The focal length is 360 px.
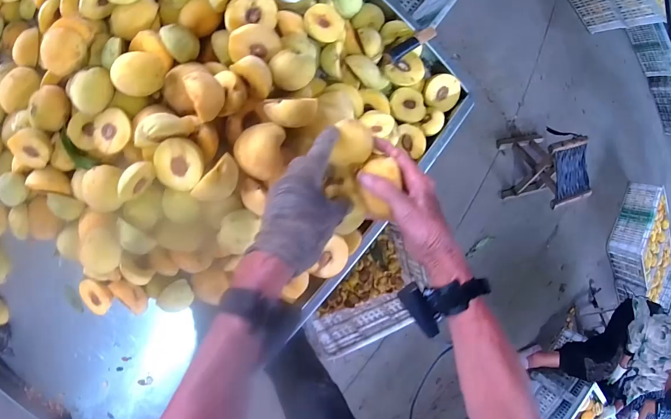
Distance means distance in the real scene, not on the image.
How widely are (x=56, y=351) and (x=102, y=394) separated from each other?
129mm

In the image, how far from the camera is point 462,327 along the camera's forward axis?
37.1 centimetres

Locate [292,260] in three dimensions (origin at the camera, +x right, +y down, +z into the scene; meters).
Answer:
(-0.038, 0.045, 0.314)

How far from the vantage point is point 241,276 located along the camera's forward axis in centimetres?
31.8

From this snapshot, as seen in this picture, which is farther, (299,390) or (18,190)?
(299,390)

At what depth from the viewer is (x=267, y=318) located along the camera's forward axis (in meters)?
0.306

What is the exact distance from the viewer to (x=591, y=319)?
159.7 cm

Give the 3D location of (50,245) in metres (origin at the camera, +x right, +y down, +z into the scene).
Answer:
(-0.483, 0.054, 0.469)

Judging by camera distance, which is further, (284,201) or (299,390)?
(299,390)

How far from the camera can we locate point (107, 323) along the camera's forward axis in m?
0.525

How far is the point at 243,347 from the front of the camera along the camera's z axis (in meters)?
0.280

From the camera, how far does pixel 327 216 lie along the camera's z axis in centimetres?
36.0

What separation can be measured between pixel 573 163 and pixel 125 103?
130.9 cm

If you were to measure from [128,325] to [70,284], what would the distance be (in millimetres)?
131

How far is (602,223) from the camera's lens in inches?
62.95

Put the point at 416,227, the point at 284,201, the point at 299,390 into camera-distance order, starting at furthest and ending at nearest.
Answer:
the point at 299,390 > the point at 416,227 > the point at 284,201

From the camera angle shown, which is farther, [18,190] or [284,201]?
[18,190]

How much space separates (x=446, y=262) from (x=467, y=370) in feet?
0.417

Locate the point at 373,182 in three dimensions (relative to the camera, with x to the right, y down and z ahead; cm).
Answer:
(4.2, -3.0, 40.0)

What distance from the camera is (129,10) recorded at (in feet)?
1.327

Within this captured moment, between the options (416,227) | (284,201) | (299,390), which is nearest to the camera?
(284,201)

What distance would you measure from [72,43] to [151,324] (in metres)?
0.491

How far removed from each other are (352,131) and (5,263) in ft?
2.088
